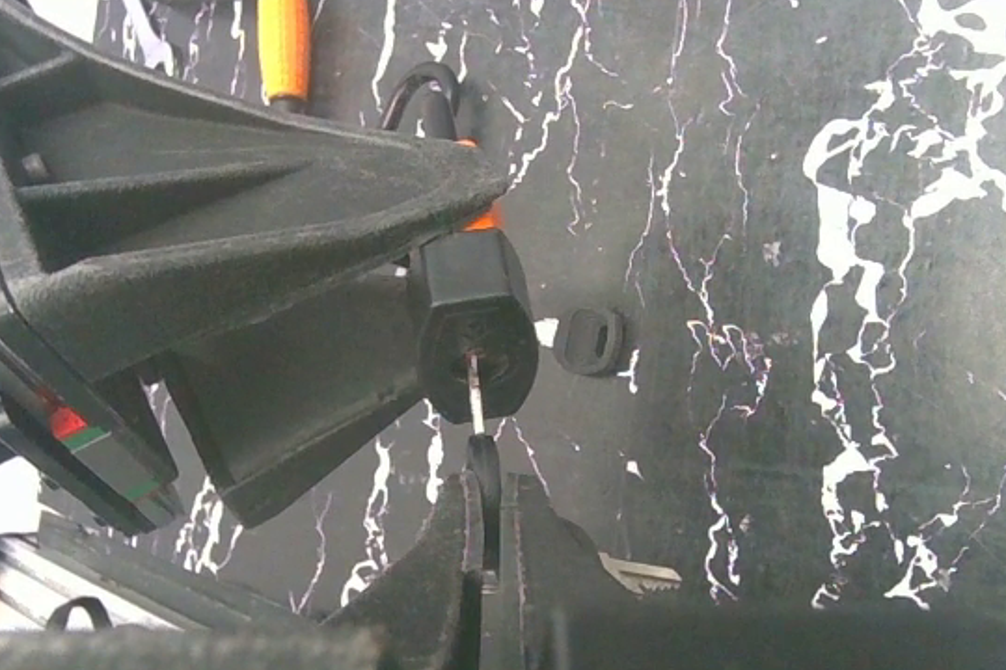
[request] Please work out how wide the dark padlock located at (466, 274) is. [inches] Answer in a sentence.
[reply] For the dark padlock located at (466, 274), the width is 0.8 in.
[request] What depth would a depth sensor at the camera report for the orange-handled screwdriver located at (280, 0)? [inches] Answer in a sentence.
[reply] The camera sees the orange-handled screwdriver located at (280, 0) at a depth of 16.3 in.
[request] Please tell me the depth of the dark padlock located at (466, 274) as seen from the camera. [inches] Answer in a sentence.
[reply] From where the picture was taken, the dark padlock located at (466, 274) is about 5.6 in away.
